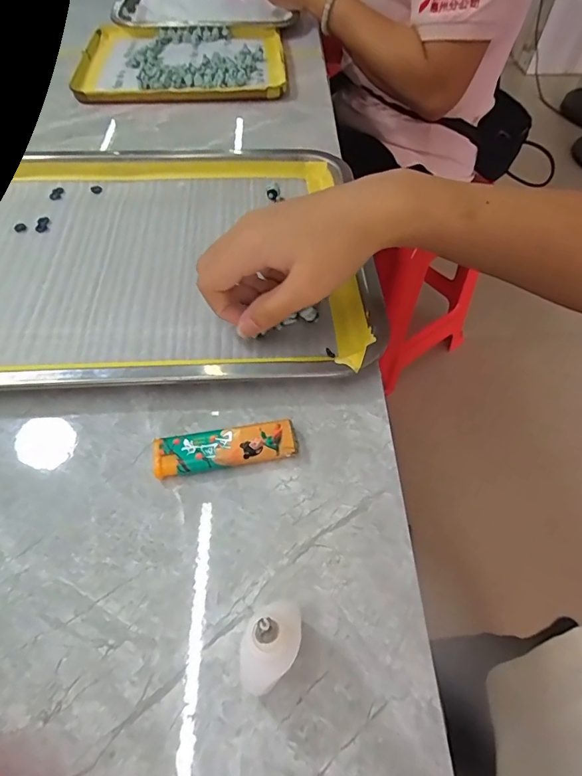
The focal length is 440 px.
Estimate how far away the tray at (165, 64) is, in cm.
53.0
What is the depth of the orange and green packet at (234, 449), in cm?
24.6
